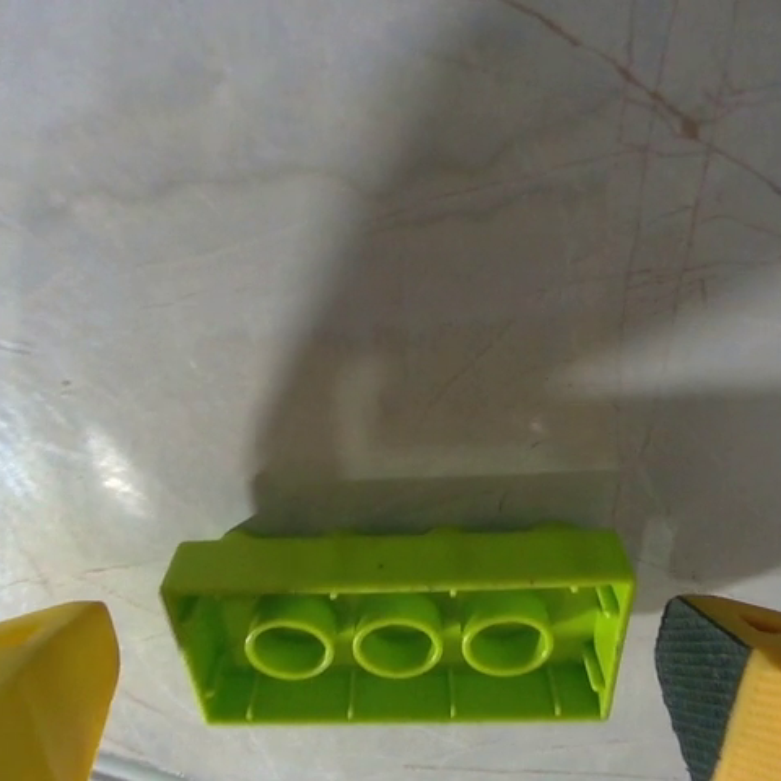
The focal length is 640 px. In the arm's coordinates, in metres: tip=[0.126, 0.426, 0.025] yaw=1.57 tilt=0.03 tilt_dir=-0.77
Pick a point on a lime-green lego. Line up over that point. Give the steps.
Lime-green lego: at (441, 625)
Where the gripper would land: (388, 633)
Offset right in the image ≈ 0.008 m
Offset up in the image ≈ 0.001 m
Image right, in the arm's axes = (cos(yaw), sin(yaw)) = (cos(1.57), sin(1.57)) = (0.001, 1.000)
Image up, in the arm's axes = (-sin(yaw), cos(yaw)) = (-1.000, 0.001)
Move = offset right * image right + offset up * image up = 0.008 * (0.001, 1.000) + 0.001 * (-1.000, 0.001) = (-0.001, 0.008) m
Target = tip + move = (0.126, 0.426) + (-0.001, 0.008) = (0.125, 0.434) m
Distance to move = sqrt((-0.001)^2 + 0.008^2) = 0.008 m
Lined up to begin with (within 0.02 m)? 0.008 < 0.02, so yes
